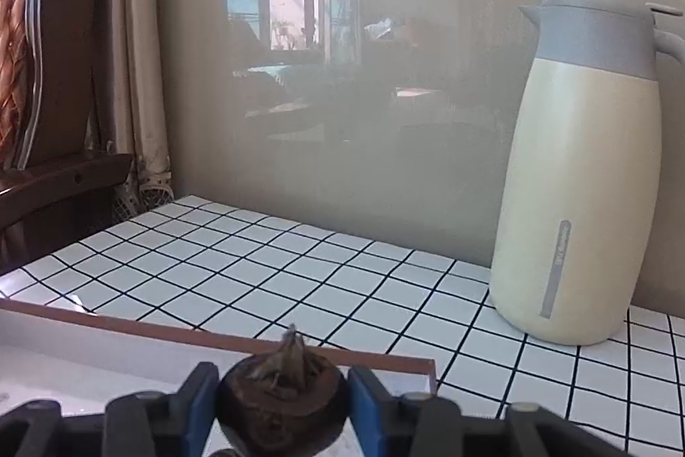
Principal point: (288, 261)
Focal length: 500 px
- where is the cream thermos jug relative to the camera? answer as x, y, z in cm, using x right, y down, z forward.
= (21.3, -7.7, 29.6)
